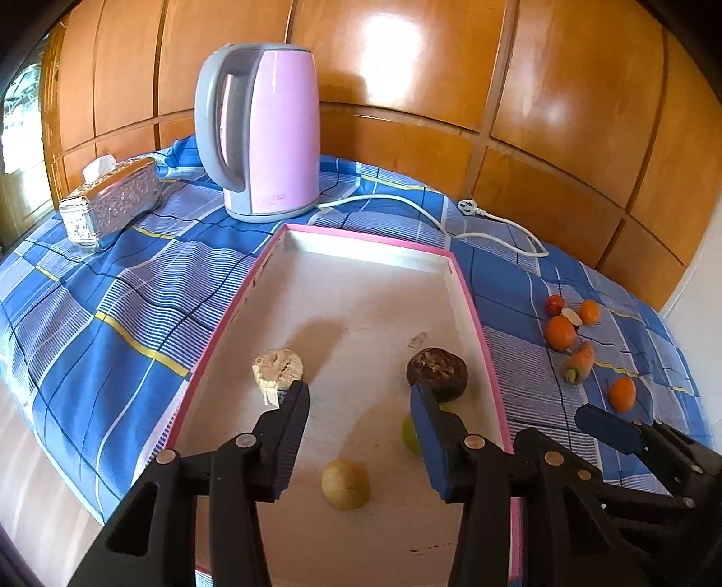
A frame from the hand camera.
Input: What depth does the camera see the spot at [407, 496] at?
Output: Close to 13.2 centimeters.
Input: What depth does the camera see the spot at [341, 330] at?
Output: Close to 21.8 centimeters.
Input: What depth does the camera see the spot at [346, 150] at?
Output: Close to 45.4 centimeters.
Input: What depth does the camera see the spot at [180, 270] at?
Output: Close to 24.4 centimeters.
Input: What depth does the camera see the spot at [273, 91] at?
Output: Close to 22.4 centimeters.
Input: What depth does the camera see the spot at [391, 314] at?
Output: Close to 23.8 centimeters.
